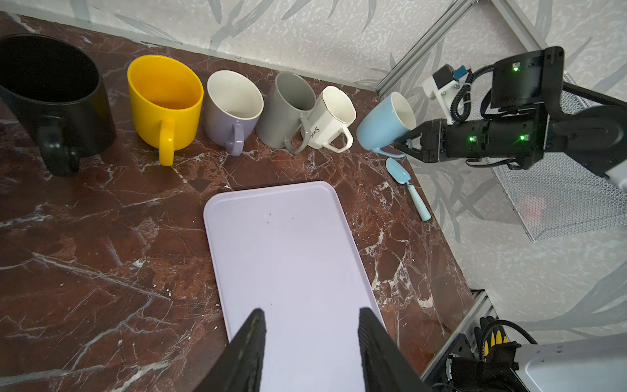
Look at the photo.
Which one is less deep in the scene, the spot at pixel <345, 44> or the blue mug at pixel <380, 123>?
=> blue mug at pixel <380, 123>
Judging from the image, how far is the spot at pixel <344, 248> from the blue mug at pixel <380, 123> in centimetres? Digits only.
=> 24.8
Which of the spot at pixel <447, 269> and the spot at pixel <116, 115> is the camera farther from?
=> spot at pixel <447, 269>
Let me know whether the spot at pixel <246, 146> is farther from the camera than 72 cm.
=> no
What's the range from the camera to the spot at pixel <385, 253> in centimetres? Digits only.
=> 51.8
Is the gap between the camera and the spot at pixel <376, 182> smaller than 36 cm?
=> no
